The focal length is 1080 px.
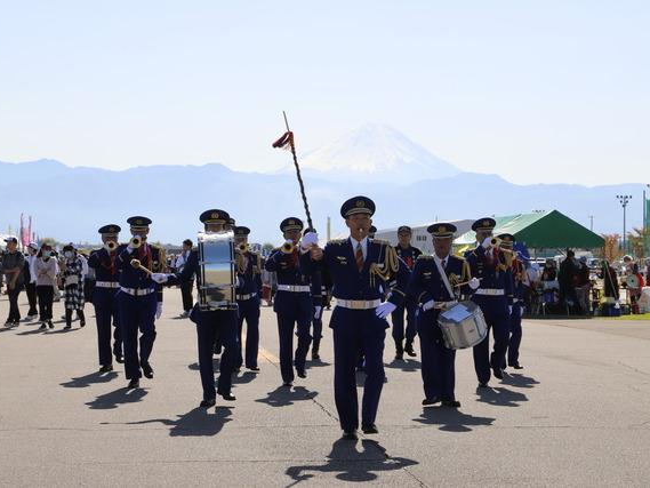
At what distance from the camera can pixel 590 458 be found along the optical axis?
7.92 meters

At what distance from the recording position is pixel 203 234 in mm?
10865

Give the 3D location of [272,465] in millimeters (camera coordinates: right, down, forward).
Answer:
(-372, 1570, 7639)

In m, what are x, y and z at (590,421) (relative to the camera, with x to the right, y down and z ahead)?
(2.39, 1.60, 9.72)

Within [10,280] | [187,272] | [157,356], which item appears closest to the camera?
[187,272]

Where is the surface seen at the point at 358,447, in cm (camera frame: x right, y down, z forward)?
(26, 159, 844)

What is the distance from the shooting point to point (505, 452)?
8212mm

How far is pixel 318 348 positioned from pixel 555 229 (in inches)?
705

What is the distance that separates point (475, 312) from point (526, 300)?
62.4 feet

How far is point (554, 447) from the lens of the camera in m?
8.37

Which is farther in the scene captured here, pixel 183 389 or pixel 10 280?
pixel 10 280

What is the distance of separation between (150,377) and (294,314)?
1900 millimetres

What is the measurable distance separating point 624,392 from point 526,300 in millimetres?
17586

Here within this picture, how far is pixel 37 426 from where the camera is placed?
9379 mm

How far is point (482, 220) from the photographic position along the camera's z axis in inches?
529

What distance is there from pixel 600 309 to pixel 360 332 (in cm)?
2194

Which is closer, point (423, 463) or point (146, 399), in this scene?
point (423, 463)

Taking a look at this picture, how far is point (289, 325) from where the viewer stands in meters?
12.9

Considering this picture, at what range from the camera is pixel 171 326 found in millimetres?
23735

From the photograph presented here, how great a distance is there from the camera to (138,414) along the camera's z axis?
1017 cm

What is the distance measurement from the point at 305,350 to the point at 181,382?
5.16 ft

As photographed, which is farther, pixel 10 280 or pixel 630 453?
pixel 10 280

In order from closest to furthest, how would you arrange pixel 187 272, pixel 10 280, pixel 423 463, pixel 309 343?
pixel 423 463
pixel 187 272
pixel 309 343
pixel 10 280
